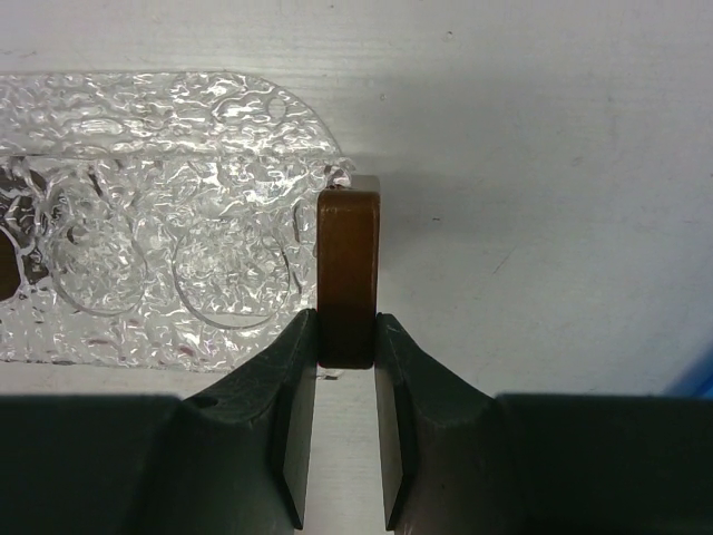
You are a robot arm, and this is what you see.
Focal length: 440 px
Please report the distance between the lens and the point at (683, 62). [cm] Roughly 19.7 centimetres from the viewpoint.
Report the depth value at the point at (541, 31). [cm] 19.4 centimetres.
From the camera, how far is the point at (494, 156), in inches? About 8.3 inches.
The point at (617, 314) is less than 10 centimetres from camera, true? no
